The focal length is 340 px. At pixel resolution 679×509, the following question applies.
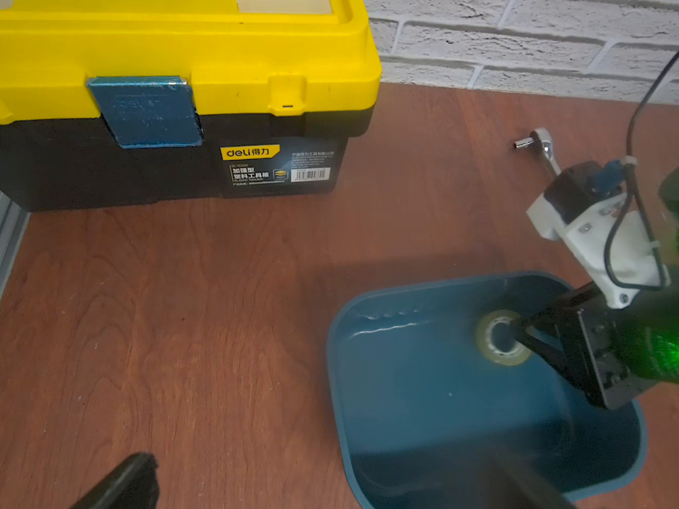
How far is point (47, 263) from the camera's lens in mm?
332

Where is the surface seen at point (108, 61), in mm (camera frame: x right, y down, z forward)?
(-158, -123, 230)

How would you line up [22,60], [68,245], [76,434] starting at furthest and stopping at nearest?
1. [68,245]
2. [76,434]
3. [22,60]

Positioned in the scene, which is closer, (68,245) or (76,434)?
(76,434)

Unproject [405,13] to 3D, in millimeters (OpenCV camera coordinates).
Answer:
(84, -292, 459)

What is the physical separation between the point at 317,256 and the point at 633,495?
359 millimetres

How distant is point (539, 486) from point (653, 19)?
0.647 meters

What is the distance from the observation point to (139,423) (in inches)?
11.31

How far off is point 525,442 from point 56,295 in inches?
18.32

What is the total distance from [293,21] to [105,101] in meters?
0.145

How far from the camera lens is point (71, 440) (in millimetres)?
275

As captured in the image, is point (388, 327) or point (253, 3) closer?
point (253, 3)

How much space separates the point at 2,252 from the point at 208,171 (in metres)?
0.229

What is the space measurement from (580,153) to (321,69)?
1.400 feet

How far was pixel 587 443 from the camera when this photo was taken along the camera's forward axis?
316 millimetres

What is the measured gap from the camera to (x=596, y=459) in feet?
0.976

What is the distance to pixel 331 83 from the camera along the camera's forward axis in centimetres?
26.4

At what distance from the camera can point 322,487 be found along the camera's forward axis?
28.8 centimetres

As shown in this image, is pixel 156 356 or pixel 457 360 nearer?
pixel 156 356

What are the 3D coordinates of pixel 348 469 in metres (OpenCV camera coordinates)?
(0.006, 0.142, 0.239)

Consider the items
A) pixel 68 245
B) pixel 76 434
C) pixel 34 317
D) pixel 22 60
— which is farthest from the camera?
pixel 68 245

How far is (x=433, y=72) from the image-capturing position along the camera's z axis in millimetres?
528

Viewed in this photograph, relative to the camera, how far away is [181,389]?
0.995ft
